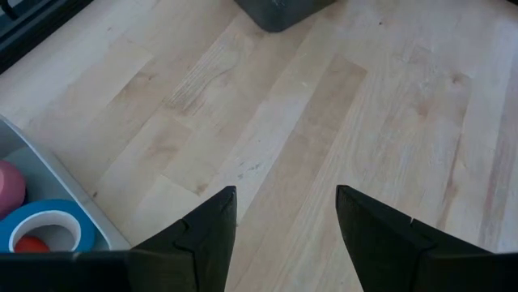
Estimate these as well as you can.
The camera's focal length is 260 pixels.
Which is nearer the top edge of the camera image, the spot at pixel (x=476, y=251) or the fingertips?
the fingertips

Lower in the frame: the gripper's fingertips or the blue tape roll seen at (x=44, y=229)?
the blue tape roll seen at (x=44, y=229)

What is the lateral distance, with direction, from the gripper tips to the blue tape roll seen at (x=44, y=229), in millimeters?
196 to the left

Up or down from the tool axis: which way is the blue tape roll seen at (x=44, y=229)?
down

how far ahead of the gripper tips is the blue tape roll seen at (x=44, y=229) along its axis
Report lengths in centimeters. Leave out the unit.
8.9

